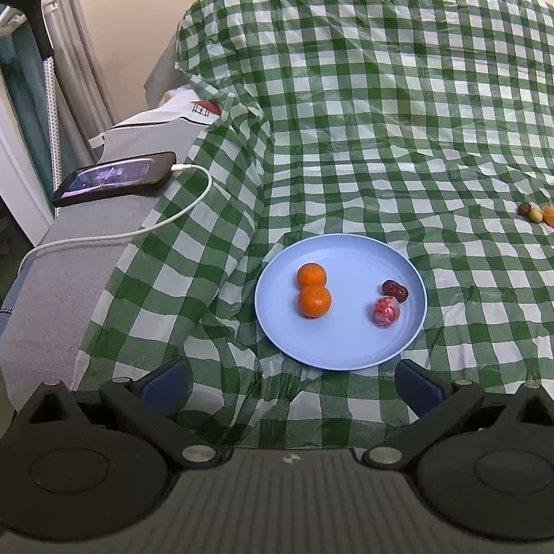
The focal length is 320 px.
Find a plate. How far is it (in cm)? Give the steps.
Position in the image: (344, 339)
Opposite edges: (255, 302), (426, 302)
Apparent span = 426 - 255 = 171 px
Physical span ≈ 19.8 cm
Distance from the camera = focal length · physical span / apparent span = 320 · 19.8 / 171 = 37.1 cm
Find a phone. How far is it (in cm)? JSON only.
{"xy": [143, 174], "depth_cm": 32.1}
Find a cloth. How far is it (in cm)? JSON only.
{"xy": [404, 124], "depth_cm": 59.2}
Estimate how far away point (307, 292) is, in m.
0.36
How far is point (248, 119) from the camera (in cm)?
52.2
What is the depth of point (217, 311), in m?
0.35
